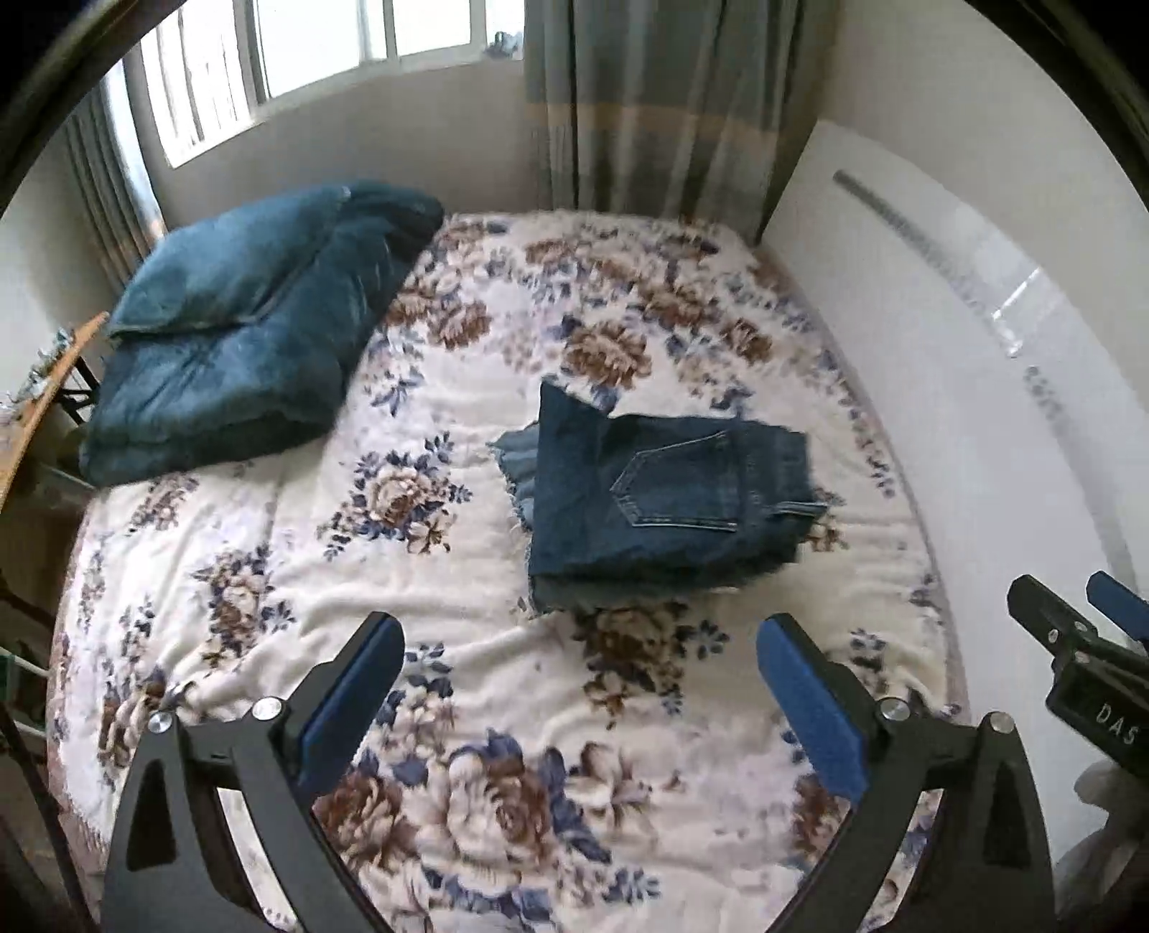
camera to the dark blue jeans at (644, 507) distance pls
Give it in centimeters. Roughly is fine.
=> Maybe 43 centimeters.
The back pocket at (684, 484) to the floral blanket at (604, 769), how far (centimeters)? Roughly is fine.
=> It comes to 33 centimeters.
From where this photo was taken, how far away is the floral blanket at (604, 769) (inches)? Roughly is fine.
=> The floral blanket at (604, 769) sits about 17 inches away.
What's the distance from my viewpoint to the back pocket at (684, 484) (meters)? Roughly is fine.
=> Approximately 0.44 meters.
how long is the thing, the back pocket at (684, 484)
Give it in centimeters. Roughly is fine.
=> Around 13 centimeters long.
